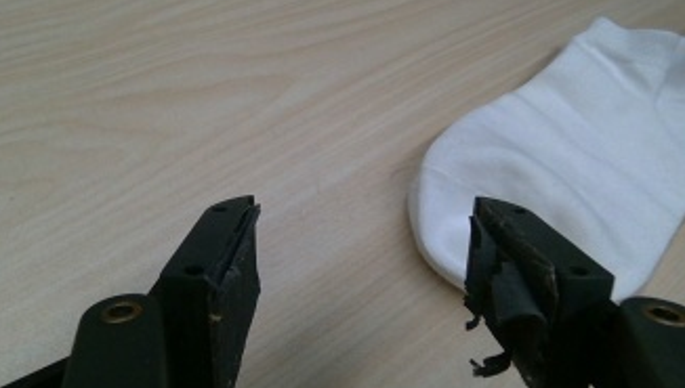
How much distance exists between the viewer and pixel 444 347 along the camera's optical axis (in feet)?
0.450

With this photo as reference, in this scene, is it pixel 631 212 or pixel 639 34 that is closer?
pixel 631 212

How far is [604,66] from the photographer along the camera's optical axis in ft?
0.696

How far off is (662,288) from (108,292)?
18.7cm

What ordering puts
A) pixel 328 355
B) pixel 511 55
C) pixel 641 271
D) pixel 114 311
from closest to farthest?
pixel 114 311, pixel 328 355, pixel 641 271, pixel 511 55

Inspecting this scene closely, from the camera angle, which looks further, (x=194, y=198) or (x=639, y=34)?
(x=639, y=34)

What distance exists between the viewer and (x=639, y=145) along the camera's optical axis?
19.5 cm

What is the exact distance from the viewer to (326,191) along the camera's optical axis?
0.527ft

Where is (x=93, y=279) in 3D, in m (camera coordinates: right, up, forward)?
(-0.072, -0.025, 0.127)

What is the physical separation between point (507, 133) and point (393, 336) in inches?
3.64

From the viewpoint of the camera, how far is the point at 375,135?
180mm

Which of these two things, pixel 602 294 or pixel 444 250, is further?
pixel 444 250

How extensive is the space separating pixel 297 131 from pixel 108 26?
0.299 ft

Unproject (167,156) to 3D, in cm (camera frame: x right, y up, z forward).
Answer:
(-6.0, 1.3, 15.5)

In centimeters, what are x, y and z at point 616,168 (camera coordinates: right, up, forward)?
(11.0, 1.0, 18.6)

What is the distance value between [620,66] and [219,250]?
0.214 metres

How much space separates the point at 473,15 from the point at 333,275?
6.64 inches

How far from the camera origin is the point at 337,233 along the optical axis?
0.152m

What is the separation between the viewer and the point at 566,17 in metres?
0.257

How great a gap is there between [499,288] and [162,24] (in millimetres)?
176

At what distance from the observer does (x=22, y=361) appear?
0.112 m

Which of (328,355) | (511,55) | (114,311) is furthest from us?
(511,55)

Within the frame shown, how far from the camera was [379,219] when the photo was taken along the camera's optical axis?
6.24 inches
